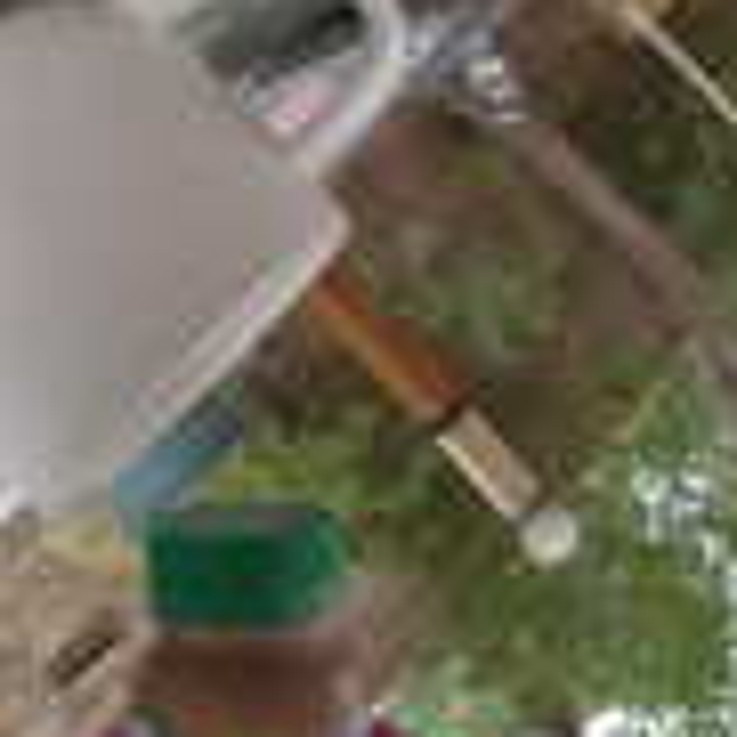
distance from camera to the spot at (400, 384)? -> 2.64 metres.
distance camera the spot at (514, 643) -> I'd estimate 3.02 metres.
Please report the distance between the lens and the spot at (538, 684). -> 3.04 metres.
